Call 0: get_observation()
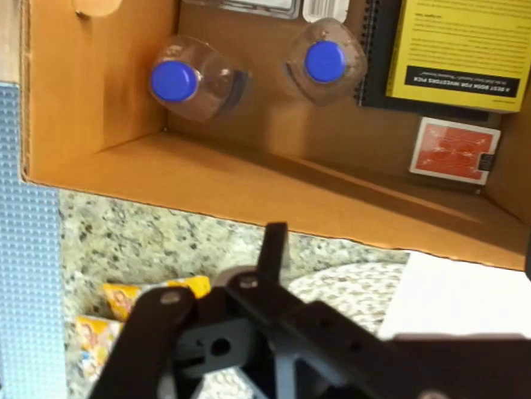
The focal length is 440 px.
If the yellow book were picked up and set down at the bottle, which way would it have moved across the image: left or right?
left
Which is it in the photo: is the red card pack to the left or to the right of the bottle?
right
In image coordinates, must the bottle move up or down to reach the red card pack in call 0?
down
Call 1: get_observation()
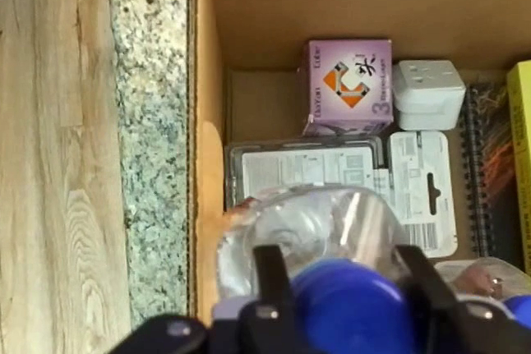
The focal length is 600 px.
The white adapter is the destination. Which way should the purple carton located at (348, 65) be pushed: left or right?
right
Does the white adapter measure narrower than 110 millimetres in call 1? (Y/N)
Y
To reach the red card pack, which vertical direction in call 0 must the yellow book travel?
down
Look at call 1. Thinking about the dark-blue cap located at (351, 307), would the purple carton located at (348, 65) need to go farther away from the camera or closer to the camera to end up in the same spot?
closer
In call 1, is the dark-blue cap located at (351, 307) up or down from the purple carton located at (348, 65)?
down
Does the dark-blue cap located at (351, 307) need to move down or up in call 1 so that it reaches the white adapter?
up
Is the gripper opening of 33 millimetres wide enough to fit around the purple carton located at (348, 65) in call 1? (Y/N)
N
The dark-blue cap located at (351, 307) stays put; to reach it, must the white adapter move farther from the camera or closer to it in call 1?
closer
